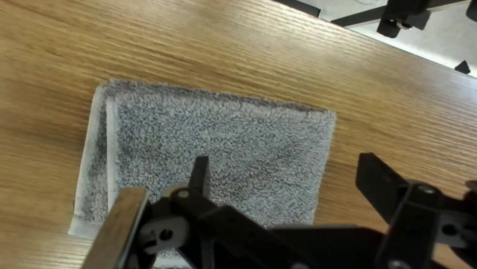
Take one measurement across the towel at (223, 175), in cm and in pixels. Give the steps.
Actual size ≈ 17.3 cm
Edges: (83, 154), (317, 190)
Apparent size = √((317 − 83)² + (190 − 154)²) = 237 px
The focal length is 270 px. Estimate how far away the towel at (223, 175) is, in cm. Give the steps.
Distance = focal length × actual size ÷ apparent size = 270 × 17.3 ÷ 237 = 19.7 cm
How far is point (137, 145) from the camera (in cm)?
18.6
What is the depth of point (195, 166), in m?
0.14
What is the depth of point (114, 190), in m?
0.19
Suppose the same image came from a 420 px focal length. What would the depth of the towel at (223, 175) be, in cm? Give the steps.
Distance = focal length × actual size ÷ apparent size = 420 × 17.3 ÷ 237 = 30.7 cm
